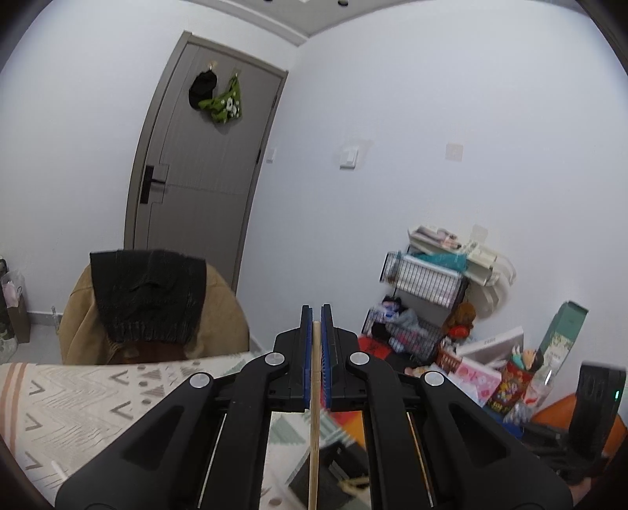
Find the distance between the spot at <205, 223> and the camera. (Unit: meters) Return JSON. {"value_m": 1.535}
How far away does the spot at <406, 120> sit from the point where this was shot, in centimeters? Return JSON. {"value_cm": 83.6}
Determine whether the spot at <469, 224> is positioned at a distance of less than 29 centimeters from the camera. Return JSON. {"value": false}
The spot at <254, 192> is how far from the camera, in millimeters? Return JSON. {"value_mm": 1704}
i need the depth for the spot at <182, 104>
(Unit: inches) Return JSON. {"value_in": 44.8}
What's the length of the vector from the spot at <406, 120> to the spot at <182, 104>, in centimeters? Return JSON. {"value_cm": 129.1}
